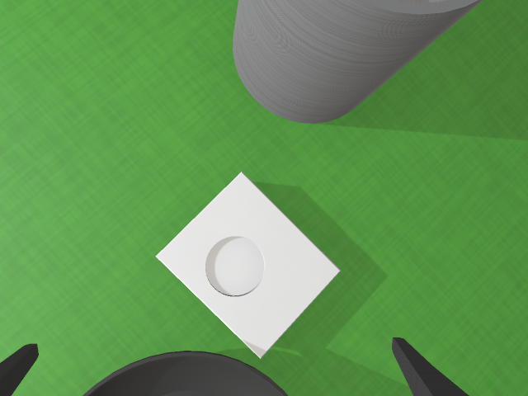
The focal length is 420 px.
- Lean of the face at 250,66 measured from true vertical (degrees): 0
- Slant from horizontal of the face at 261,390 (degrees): 46
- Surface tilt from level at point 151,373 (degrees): 41
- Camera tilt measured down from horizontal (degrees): 81
